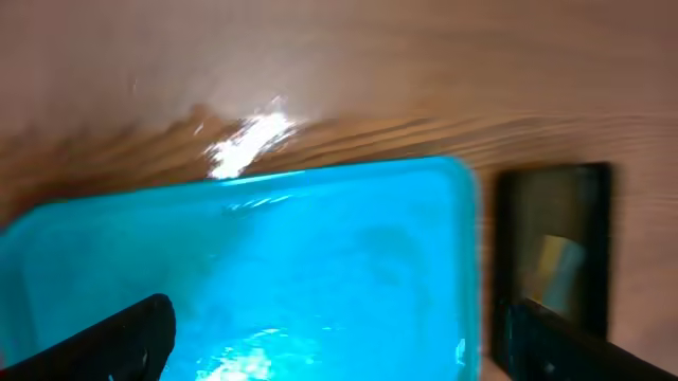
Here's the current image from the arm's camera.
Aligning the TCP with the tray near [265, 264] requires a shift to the left.
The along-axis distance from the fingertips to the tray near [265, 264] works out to 17.5 centimeters.
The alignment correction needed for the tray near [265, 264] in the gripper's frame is 6.7 centimeters left and 12.0 centimeters down.
